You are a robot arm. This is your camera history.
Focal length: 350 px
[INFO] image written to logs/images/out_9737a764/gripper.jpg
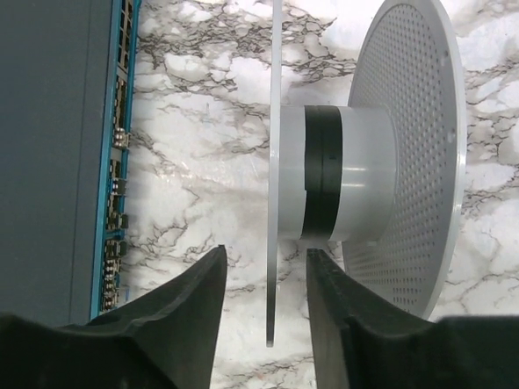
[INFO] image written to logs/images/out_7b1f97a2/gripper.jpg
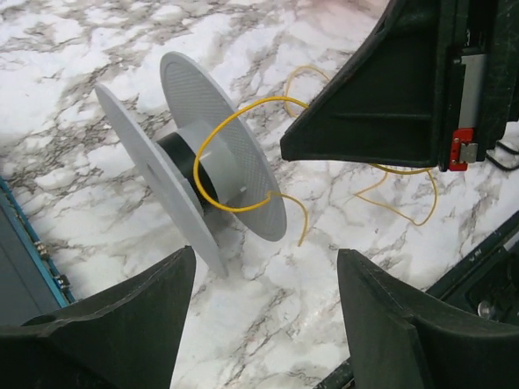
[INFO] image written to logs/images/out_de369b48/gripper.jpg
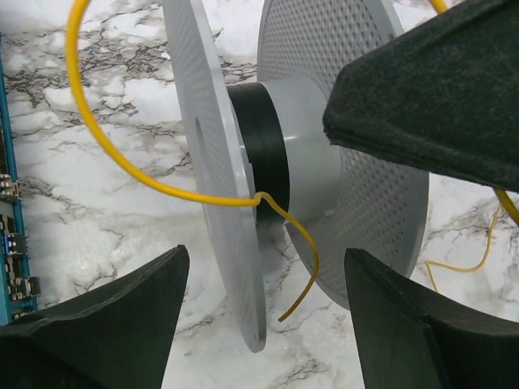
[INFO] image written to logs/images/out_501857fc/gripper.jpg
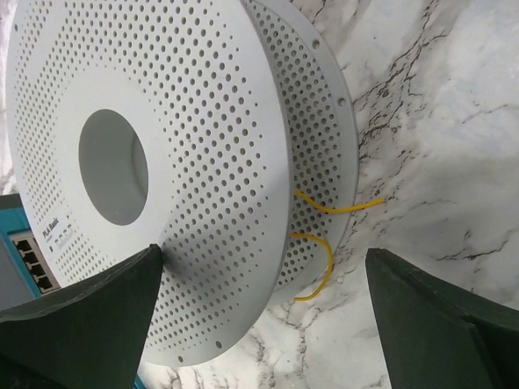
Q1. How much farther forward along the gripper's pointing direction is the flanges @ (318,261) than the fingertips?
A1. 2.0 cm

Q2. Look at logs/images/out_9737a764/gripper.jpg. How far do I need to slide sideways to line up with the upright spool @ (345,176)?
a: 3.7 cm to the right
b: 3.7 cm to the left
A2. a

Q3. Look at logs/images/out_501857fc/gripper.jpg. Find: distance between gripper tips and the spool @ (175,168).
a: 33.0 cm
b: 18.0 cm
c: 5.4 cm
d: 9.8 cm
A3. c

